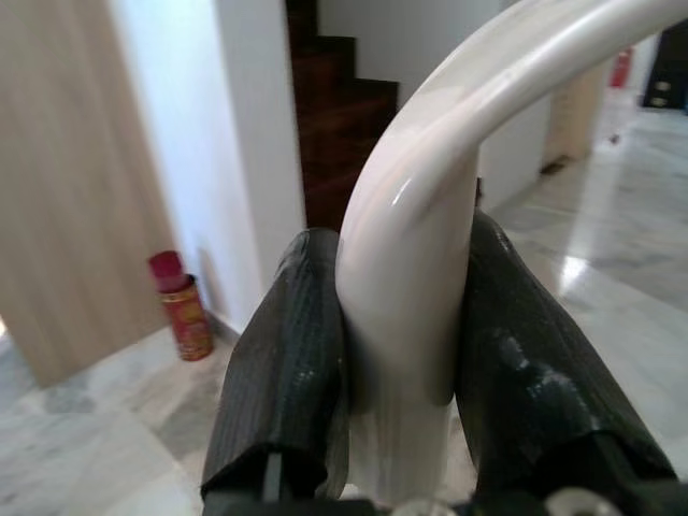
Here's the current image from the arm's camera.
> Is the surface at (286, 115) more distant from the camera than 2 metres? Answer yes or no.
No
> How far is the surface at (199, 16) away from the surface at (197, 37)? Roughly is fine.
3 centimetres
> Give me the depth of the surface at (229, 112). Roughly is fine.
79 centimetres
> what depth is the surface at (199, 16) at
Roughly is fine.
75 centimetres
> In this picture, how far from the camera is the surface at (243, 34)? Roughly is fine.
77 centimetres
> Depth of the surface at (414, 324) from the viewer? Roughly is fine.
6 centimetres
